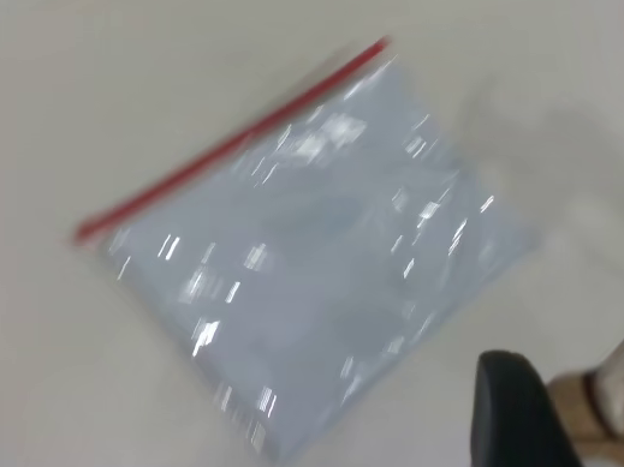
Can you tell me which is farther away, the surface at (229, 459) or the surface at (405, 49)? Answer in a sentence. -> Comparing how far the surface at (229, 459) and the surface at (405, 49) are from the camera, the farther is the surface at (405, 49).
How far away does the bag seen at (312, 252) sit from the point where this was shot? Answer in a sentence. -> The camera sees the bag seen at (312, 252) at a depth of 608 millimetres.
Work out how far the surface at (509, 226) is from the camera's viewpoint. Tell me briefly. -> The surface at (509, 226) is at a depth of 676 millimetres.
